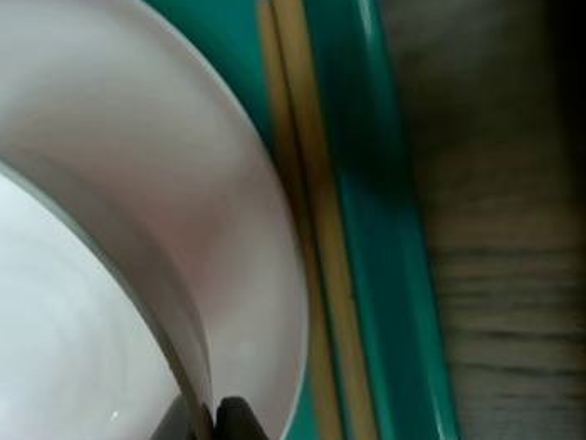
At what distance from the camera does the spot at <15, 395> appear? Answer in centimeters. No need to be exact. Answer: 13cm.
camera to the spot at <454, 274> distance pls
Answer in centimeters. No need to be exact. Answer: 15cm.
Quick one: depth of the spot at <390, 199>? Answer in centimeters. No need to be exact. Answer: 14cm.
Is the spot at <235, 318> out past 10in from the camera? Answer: No.
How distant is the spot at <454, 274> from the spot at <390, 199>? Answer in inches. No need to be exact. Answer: 1in.
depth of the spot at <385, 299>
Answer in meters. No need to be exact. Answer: 0.15m.
